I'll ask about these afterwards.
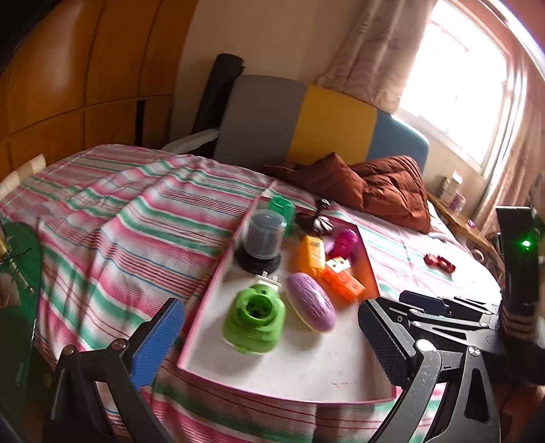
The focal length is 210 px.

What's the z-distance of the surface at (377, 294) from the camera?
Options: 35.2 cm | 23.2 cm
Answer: 23.2 cm
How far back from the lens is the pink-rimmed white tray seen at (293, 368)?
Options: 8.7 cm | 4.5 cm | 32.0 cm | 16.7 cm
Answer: 16.7 cm
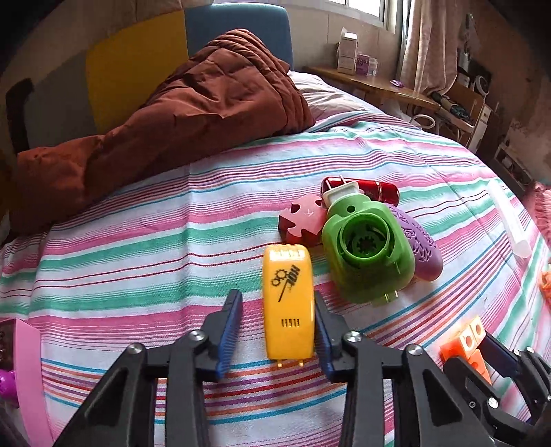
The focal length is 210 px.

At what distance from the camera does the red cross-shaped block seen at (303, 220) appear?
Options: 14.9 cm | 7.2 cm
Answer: 14.9 cm
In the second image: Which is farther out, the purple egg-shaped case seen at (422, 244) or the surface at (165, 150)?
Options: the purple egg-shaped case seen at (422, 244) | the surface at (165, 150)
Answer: the surface at (165, 150)
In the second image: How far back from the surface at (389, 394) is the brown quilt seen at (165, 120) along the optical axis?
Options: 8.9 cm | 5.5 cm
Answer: 8.9 cm
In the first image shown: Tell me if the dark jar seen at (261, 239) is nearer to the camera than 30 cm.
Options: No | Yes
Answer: Yes
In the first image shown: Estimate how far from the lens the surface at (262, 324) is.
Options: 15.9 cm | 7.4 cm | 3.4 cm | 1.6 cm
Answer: 15.9 cm
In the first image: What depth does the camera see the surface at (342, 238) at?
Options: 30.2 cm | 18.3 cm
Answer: 30.2 cm
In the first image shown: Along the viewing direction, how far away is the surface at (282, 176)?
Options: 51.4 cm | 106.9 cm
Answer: 51.4 cm
